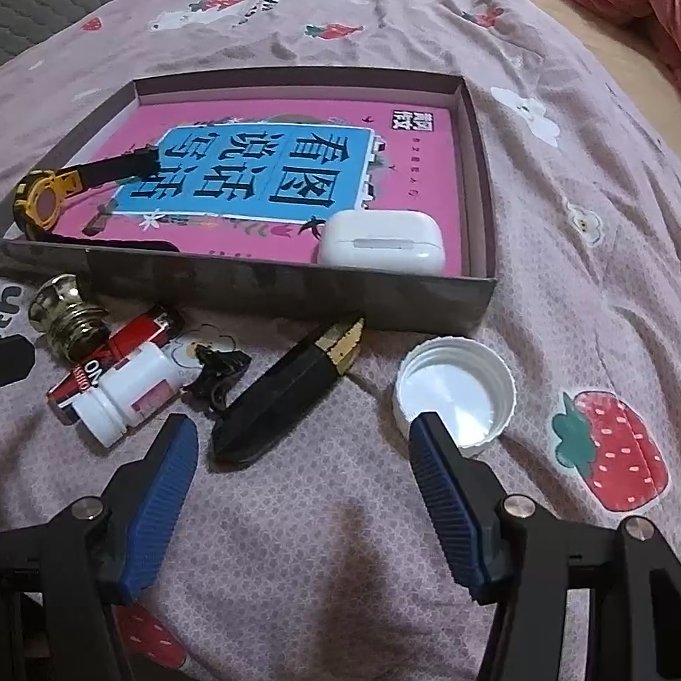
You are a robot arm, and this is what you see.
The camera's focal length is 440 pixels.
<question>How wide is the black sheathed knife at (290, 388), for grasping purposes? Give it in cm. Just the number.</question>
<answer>2.4</answer>
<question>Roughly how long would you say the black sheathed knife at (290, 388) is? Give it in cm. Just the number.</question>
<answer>8.6</answer>
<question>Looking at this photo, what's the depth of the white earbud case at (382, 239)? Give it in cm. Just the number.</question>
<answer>19.2</answer>
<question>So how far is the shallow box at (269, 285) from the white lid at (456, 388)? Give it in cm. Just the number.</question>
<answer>9.3</answer>
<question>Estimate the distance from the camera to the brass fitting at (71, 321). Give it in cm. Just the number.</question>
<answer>19.1</answer>
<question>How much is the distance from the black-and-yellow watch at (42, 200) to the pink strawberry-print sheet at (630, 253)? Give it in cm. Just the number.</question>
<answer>37.5</answer>
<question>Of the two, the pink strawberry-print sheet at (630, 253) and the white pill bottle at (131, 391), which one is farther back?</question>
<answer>pink strawberry-print sheet</answer>
